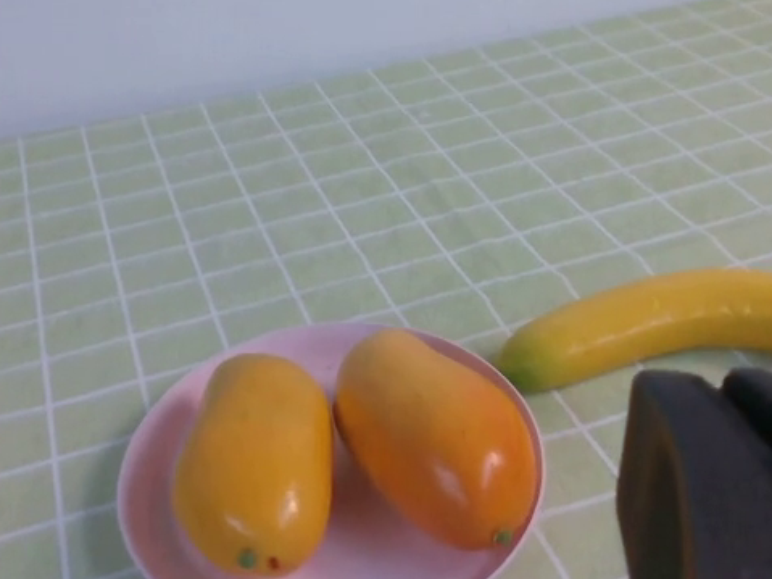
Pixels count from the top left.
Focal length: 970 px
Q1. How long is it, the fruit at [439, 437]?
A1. 10.2 centimetres

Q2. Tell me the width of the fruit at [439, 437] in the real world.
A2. 6.6 centimetres

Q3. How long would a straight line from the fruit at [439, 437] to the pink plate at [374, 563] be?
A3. 6.4 centimetres

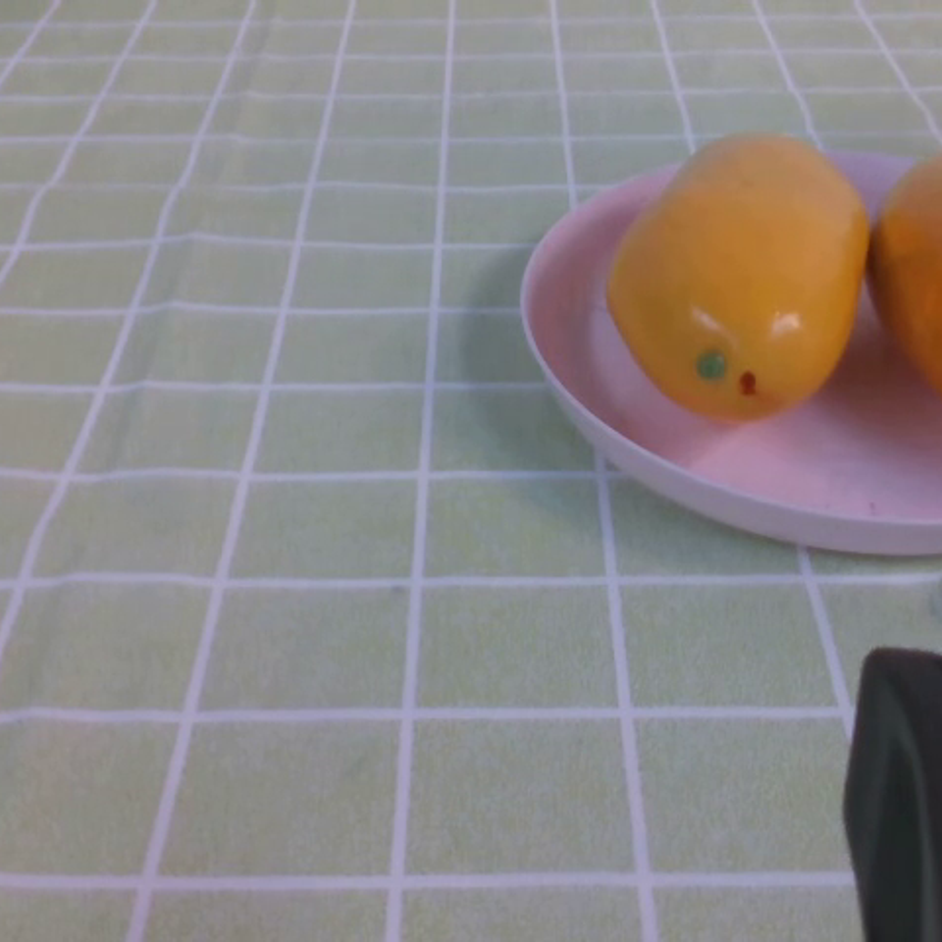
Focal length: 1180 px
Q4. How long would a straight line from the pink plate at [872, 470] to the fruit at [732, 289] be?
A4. 6.8 centimetres

